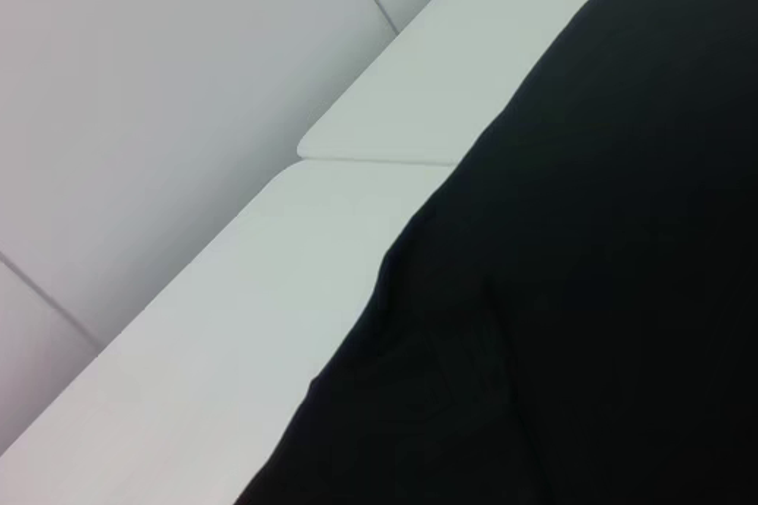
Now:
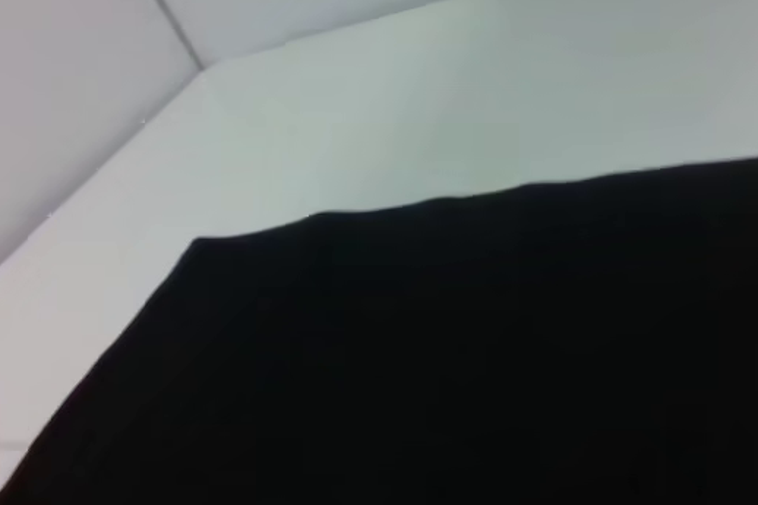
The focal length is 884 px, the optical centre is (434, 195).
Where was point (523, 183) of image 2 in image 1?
out of view
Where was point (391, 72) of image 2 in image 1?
out of view
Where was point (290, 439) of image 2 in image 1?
out of view
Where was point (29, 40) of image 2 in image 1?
out of view
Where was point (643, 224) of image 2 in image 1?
out of view
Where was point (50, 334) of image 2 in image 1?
[493, 64]
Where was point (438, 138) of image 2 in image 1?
out of view
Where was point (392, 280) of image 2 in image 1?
out of view
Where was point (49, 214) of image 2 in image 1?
out of view
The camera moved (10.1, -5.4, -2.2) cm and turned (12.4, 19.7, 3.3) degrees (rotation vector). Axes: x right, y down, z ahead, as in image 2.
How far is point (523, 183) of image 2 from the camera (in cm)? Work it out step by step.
Same point in image 1: out of view, so can't triangulate
Depth ≈ 56.7 cm
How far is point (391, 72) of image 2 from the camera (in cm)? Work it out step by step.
Same point in image 1: out of view, so can't triangulate
Depth ≈ 83.0 cm
